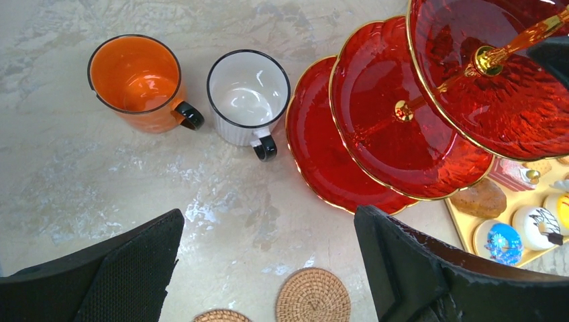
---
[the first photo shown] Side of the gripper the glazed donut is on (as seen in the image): right
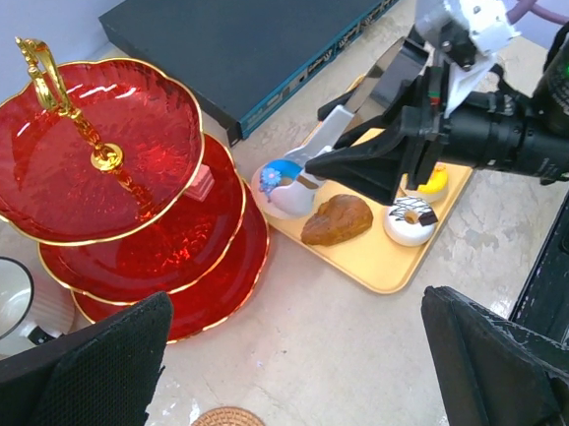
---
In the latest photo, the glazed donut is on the right.
